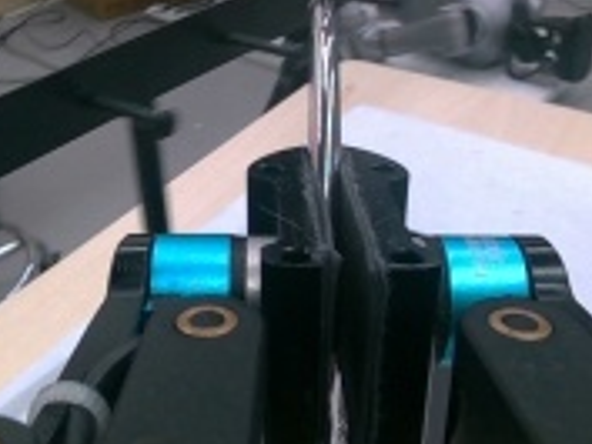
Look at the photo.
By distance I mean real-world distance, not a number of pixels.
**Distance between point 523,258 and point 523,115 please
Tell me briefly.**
I'd say 55.5 centimeters.

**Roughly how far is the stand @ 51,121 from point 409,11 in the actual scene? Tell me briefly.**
They're about 189.9 centimeters apart.

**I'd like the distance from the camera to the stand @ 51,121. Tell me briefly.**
That's 22.6 centimeters.

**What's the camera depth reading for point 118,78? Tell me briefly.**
Maybe 24.3 centimeters.

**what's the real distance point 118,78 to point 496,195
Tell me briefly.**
Looks like 32.6 centimeters.

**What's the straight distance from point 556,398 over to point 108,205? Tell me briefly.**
Looks like 158.9 centimeters.

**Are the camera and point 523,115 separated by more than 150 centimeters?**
No.

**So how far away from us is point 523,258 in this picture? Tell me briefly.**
It's 8.9 centimeters away.

